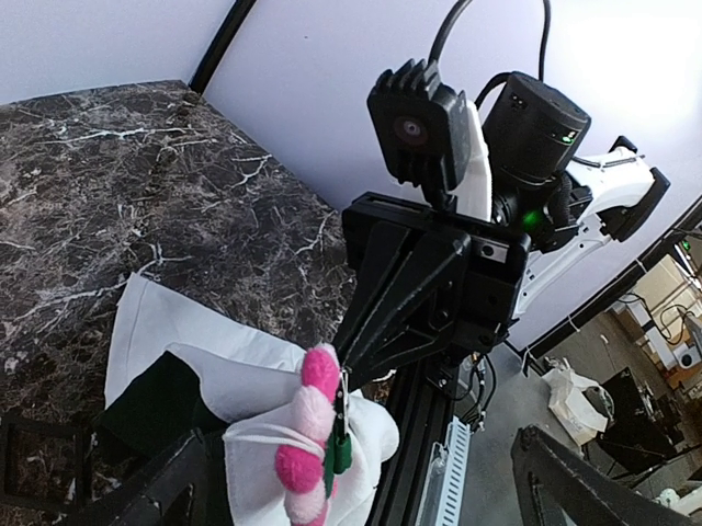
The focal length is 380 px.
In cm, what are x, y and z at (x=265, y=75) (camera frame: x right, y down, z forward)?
(-17.6, -40.7, 74.4)

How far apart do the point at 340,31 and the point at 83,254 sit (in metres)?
0.615

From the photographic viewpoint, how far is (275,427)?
0.346 ft

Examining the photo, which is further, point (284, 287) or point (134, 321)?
point (284, 287)

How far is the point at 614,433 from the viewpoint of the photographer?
2.689 m

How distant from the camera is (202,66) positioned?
75.3 centimetres

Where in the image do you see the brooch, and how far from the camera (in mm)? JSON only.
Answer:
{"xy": [310, 433], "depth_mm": 98}

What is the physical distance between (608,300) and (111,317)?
2.885 feet

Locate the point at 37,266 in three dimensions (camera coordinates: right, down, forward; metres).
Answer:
(-0.311, 0.006, 0.291)

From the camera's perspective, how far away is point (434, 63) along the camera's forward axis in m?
0.129

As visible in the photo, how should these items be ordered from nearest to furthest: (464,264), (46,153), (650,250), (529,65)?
(464,264)
(46,153)
(529,65)
(650,250)

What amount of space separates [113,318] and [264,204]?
1.123 feet

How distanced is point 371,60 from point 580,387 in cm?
85.5

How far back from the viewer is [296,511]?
90 millimetres

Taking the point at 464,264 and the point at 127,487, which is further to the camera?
the point at 464,264

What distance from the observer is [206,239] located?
47.6 cm

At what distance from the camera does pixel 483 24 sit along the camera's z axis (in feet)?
1.847

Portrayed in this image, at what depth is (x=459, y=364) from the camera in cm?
61.0
